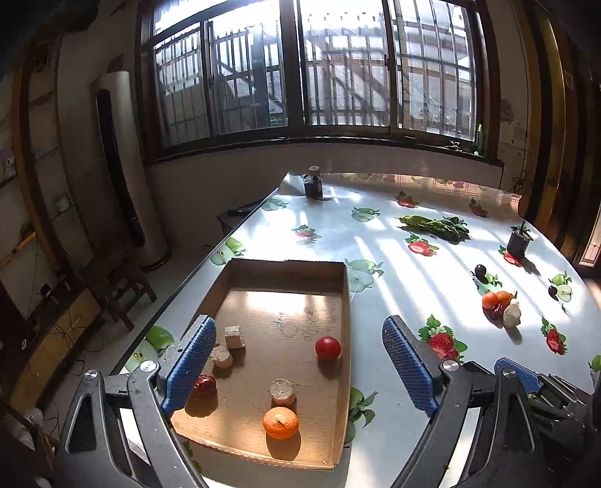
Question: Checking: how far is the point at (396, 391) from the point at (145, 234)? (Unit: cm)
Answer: Best guess: 192.4cm.

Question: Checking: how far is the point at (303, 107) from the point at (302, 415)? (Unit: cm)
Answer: Best guess: 152.3cm.

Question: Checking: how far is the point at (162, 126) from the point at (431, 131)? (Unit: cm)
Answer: Best guess: 207.5cm.

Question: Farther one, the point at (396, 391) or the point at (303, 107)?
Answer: I think the point at (303, 107).

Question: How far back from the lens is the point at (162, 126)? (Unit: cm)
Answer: 152.6cm from the camera.

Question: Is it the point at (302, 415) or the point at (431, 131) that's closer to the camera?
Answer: The point at (302, 415).

